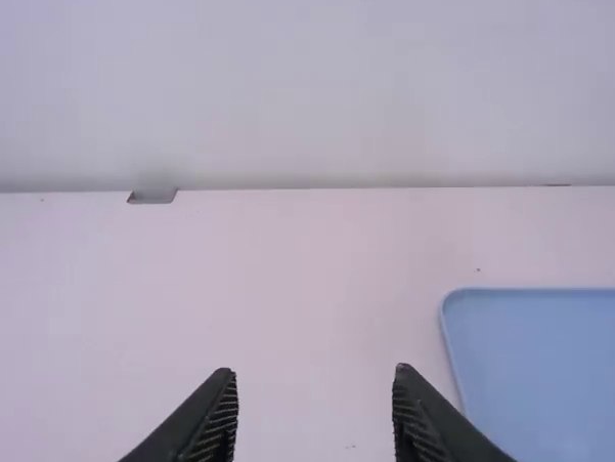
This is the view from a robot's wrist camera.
Input: Camera-to-spot at 90,296 range, in centimeters? Leave out the unit.
Output: 42.2
Input: depth from camera for the spot at 569,173
Measure in centimeters. Leave out the unit.
Output: 56.3
Input: Which is at less depth: the spot at 600,120 or the spot at 133,189?
Output: spot at 600,120
Input: Tell me how far into the scene the spot at 75,240 sits, measured from the camera. Measure in centimeters. Leave out the unit.
Output: 49.5
Input: In three-dimensional space, how far apart are the spot at 90,296 and the spot at 133,189, in centimeters? Leave out the unit.
Output: 22.6
Input: distance from camera to the spot at 531,37, in centimeters? Leave out the unit.
Output: 45.4
Input: From where this photo was taken, how far away is the spot at 395,107, in centimeters? Leave out the unit.
Output: 51.4
